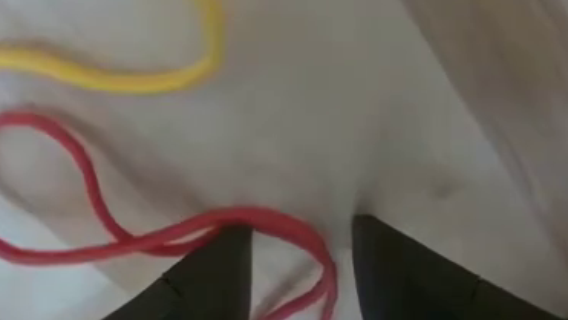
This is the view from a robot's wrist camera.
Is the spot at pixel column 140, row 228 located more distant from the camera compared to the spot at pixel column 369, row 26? Yep
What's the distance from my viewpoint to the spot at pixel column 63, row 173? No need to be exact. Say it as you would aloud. Four inches
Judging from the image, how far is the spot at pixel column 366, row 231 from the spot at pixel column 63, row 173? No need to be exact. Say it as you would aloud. Two inches
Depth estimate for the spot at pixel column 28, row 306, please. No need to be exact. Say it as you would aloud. Five inches
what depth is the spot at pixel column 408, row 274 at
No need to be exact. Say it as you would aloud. Three inches
